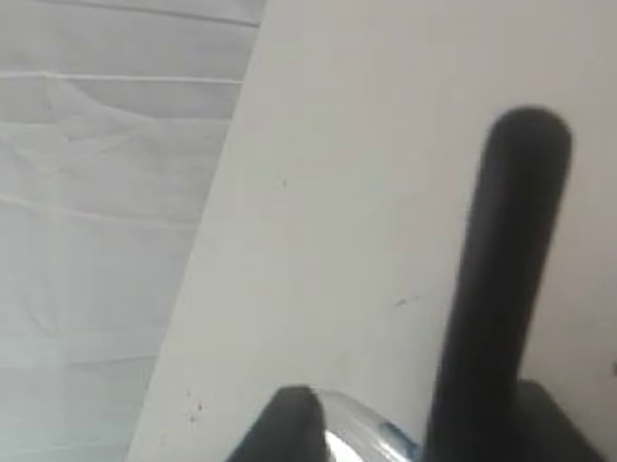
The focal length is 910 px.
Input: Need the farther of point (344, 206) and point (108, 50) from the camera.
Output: Point (108, 50)
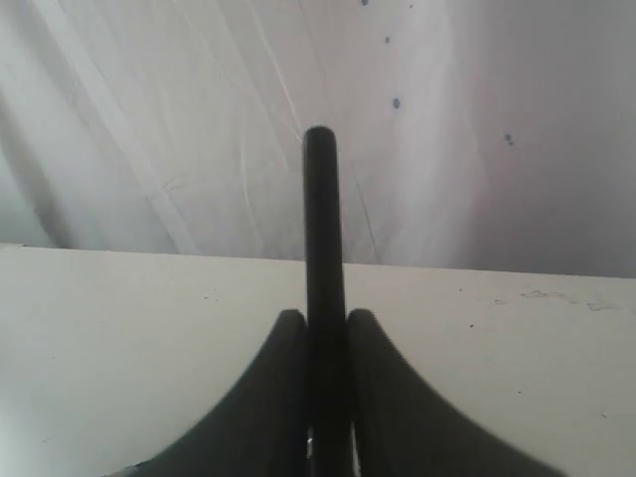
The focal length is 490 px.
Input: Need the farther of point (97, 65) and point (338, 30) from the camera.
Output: Point (97, 65)
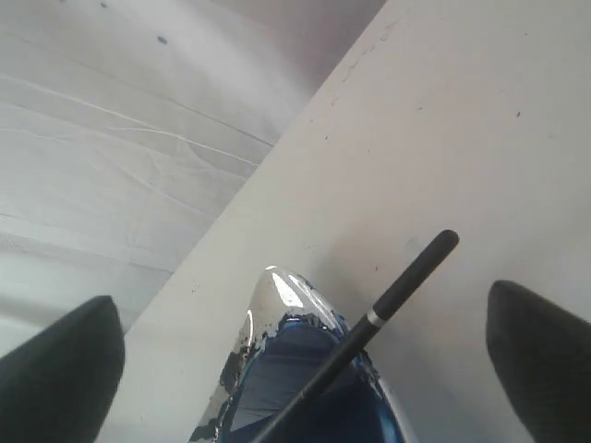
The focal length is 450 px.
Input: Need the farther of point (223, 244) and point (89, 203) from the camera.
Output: Point (89, 203)
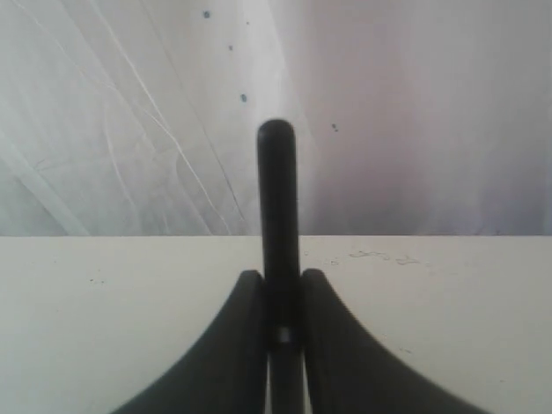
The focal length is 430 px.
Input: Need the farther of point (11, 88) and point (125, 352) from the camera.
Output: Point (11, 88)
